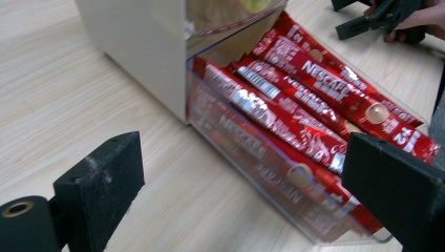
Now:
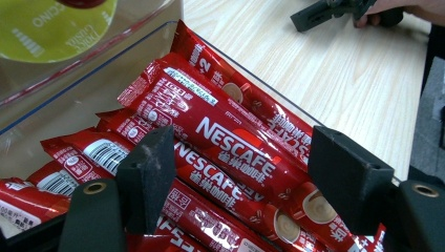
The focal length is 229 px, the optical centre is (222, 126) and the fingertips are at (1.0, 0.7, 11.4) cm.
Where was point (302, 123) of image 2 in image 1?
[360, 77]
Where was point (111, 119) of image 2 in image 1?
[240, 62]
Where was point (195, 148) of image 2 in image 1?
[298, 79]
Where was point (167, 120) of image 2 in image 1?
[284, 62]
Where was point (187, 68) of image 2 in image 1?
[288, 38]
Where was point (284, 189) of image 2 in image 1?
[355, 103]
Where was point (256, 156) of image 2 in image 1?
[339, 83]
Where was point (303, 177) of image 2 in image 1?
[367, 97]
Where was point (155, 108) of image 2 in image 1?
[277, 55]
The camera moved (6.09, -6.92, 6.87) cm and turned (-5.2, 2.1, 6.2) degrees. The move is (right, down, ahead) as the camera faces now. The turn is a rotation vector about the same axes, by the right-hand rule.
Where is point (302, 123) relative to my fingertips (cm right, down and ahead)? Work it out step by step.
In image 1: (360, 77)
Lens distortion: small
Without the rotation = (360, 77) rotated by (5.2, -2.1, -6.2) degrees = (345, 42)
Parallax in y = 42 - 123 = -81 px
Pixels from centre = 42 - 126 = -84 px
Depth = (focal length · move down - pixels from centre · move ahead) / parallax = (229 · (-6.92) - (-84) · 6.87) / (-81) = (-1584.68 - (-577.08)) / (-81) = -1007.6 / (-81) = 12.4 cm
Right of the camera = (x - centre x) · depth / focal length = (302 - 222) · 12.4 / 229 = 4.3 cm
Down from the camera = (y - centre y) · depth / focal length = (123 - 126) · 12.4 / 229 = -0.2 cm
From the fingertips = (right, down, depth) - fingertips = (4.3, -0.2, 12.4) - (1.0, 0.7, 11.4) = (3.3, -0.9, 1.0) cm
Is that point where the fingertips would close? maybe
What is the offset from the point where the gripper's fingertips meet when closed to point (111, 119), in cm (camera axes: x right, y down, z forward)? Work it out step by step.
In image 1: (240, 62)
Lens distortion: small
Without the rotation = (240, 62) rotated by (5.2, -2.1, -6.2) degrees = (224, 38)
Parallax in x = 224 - 111 = 113 px
Pixels from centre = 224 - 222 = 2 px
Depth = (focal length · move right - pixels from centre · move ahead) / parallax = (229 · 6.09 - 2 · 6.87) / 113 = (1394.61 - 13.74) / 113 = 1380.87 / 113 = 12.2 cm
Right of the camera = (x - centre x) · depth / focal length = (111 - 222) · 12.2 / 229 = -5.9 cm
Down from the camera = (y - centre y) · depth / focal length = (119 - 126) · 12.2 / 229 = -0.4 cm
From the fingertips = (right, down, depth) - fingertips = (-5.9, -0.4, 12.2) - (1.0, 0.7, 11.4) = (-6.9, -1.1, 0.8) cm
Is that point where the fingertips would close? no
